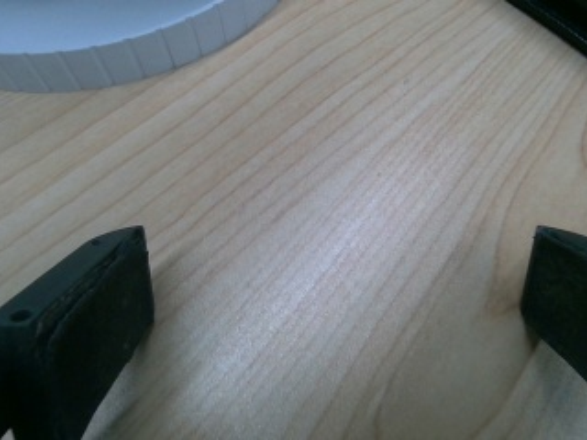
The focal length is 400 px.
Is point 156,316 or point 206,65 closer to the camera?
point 156,316

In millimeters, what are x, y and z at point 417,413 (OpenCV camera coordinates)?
(27, 42, 85)

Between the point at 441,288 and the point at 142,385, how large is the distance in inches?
2.91

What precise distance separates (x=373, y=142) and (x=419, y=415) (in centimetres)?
7.4

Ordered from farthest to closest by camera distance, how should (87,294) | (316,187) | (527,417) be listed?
1. (316,187)
2. (527,417)
3. (87,294)

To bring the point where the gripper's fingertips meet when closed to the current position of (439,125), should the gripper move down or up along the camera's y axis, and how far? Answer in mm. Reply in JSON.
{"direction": "up", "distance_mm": 37}

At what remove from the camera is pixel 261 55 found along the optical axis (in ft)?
0.45

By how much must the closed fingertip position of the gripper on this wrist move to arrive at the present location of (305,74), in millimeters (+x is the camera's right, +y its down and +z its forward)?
(-6, -56, 20)

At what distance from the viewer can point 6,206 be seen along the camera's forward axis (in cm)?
11.1

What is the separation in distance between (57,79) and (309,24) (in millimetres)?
87

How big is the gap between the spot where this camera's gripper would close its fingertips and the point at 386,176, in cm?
2.6

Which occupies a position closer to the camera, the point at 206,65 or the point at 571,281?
the point at 571,281

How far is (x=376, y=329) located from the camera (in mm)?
94

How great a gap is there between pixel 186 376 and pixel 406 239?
64mm

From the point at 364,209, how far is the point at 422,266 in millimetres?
21

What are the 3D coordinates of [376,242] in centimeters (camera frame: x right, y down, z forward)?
(2.2, 0.6, 10.4)

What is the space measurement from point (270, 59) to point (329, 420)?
0.368 feet

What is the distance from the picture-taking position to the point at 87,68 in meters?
0.12

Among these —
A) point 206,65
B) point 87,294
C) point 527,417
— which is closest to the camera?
point 87,294

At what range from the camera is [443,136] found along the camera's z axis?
121 millimetres

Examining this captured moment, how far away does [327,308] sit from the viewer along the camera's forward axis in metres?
0.10

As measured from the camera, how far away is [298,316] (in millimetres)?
96

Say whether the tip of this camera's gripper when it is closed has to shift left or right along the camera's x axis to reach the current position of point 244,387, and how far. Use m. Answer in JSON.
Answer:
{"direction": "left", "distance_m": 0.020}

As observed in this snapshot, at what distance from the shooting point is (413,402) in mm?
86

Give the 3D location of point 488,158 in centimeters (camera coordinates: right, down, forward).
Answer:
(5.7, -1.8, 11.7)

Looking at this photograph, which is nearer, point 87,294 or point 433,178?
point 87,294

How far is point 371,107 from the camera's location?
126 millimetres
